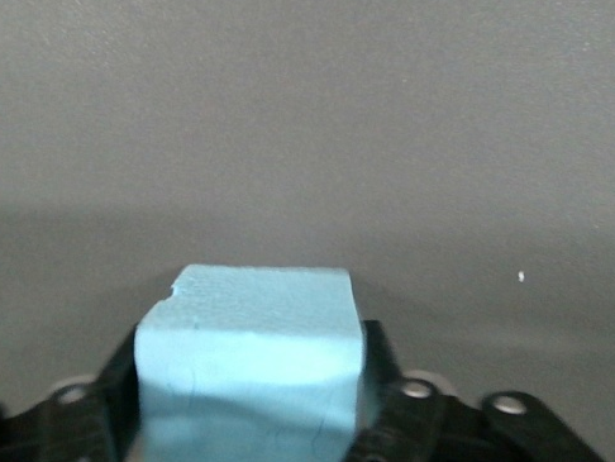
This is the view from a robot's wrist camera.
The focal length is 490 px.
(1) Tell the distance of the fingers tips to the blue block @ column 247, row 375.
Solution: 0.040 meters
